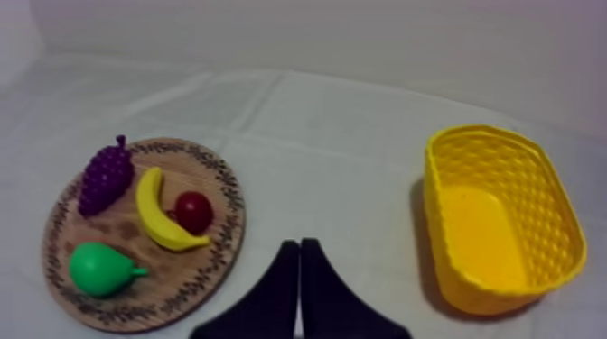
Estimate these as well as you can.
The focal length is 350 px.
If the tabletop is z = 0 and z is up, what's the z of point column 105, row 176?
42 millimeters

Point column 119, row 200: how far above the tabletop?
0 millimeters

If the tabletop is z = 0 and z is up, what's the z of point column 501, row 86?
49 millimeters

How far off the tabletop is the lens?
379 millimeters

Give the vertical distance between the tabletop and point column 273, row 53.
29 millimeters

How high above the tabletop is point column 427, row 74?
37 millimeters

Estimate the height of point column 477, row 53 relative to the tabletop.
102 millimeters

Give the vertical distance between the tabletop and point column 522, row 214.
27 millimeters

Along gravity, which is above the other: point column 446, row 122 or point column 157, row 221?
Point column 157, row 221

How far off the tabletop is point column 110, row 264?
42 millimeters

